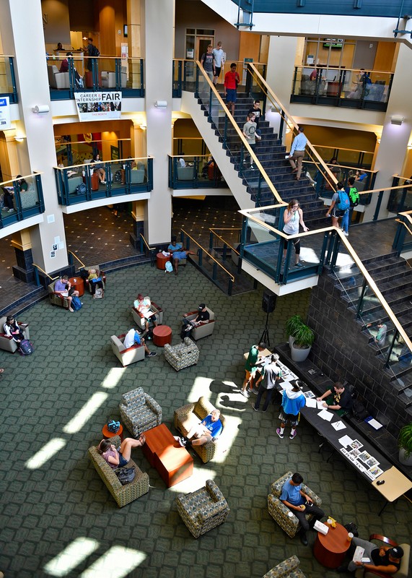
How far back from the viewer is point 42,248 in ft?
47.3

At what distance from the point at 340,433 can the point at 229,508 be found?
2.77 m

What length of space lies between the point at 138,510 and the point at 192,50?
18.7m

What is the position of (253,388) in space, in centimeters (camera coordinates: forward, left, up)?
(1121, -115, -239)

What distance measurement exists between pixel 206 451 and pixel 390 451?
365 cm

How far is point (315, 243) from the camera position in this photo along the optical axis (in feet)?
33.4

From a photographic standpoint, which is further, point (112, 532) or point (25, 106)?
point (25, 106)

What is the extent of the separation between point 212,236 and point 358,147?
8645mm

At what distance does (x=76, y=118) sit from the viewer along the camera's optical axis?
14.5 meters

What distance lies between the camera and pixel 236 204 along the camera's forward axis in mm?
22641

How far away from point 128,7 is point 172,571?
1758 centimetres

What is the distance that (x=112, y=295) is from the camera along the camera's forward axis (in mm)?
14805

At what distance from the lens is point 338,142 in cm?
2120

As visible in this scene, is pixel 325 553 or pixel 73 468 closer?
pixel 325 553

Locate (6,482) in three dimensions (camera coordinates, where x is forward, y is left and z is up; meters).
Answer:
(8.72, 3.73, -3.62)

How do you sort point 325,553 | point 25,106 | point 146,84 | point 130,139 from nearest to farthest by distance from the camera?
point 325,553, point 25,106, point 146,84, point 130,139

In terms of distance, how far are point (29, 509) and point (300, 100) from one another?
1549cm

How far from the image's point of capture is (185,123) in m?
20.9

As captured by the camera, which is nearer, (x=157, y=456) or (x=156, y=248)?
(x=157, y=456)

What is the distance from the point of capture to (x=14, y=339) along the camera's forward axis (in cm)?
1188

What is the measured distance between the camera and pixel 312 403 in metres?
10.1

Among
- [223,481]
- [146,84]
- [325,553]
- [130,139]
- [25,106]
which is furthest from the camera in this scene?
[130,139]

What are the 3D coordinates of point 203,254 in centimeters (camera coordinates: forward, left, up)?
(1680, 10, 124)
